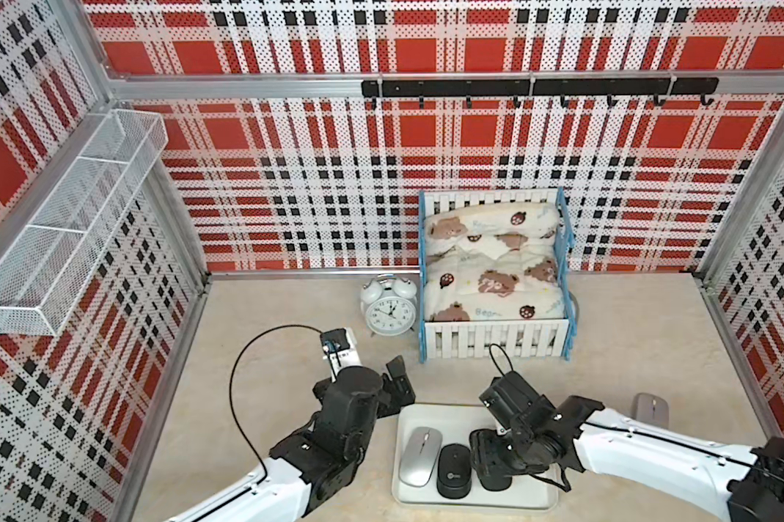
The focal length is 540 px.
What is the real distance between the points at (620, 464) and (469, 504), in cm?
38.7
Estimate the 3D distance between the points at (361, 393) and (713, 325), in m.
0.862
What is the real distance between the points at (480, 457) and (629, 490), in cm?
29.8
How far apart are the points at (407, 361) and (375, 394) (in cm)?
45.0
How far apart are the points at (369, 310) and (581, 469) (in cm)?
56.5
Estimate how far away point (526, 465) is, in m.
0.746
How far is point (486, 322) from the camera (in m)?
1.040
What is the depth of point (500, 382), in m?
0.695
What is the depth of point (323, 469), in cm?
60.3
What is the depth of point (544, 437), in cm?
63.8
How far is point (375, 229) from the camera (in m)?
1.225
